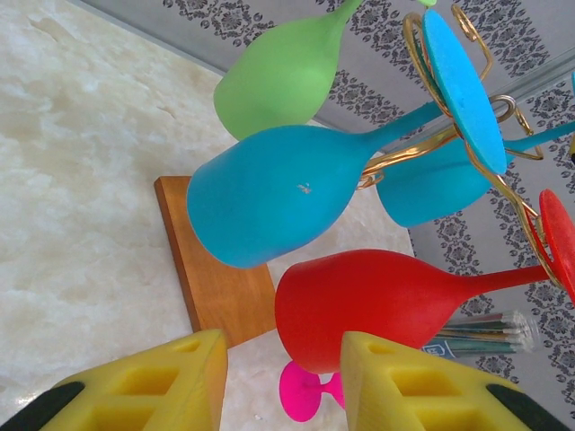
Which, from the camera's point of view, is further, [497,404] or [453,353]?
[453,353]

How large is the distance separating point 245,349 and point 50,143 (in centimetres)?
31.6

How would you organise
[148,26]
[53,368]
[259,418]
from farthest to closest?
[148,26] → [259,418] → [53,368]

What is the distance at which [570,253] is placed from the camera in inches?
5.99

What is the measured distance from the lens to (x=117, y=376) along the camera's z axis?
6.7 centimetres

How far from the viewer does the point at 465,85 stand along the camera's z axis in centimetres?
14.7

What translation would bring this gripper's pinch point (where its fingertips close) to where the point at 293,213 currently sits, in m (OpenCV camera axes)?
(0.006, -0.037, 0.096)

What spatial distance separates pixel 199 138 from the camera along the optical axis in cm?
50.3

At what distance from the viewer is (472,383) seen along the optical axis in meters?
0.063

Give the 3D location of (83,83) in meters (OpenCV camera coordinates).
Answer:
(-0.234, -0.159, 0.412)

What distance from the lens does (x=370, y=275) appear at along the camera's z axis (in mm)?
212

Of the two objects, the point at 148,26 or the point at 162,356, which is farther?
the point at 148,26

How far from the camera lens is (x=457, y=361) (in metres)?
0.763

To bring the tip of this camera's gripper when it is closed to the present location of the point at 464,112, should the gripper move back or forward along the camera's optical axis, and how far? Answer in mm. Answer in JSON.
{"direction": "forward", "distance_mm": 41}

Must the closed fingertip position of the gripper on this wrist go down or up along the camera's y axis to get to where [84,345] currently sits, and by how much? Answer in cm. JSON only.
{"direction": "down", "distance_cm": 8.2}

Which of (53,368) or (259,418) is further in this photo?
(259,418)

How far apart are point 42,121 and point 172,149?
146mm

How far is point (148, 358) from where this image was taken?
2.88 inches

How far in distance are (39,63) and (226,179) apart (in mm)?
331

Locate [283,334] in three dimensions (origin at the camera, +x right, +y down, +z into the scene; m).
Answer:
(0.001, 0.079, 0.240)

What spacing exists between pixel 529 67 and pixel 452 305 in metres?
0.750

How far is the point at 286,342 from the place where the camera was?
23.9 centimetres

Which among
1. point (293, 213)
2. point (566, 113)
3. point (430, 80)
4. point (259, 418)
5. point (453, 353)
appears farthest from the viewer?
point (566, 113)

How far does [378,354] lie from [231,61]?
0.624m

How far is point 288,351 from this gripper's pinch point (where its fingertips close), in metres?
0.157

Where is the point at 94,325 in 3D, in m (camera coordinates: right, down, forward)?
(-0.176, 0.101, 0.331)

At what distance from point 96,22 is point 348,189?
451 millimetres
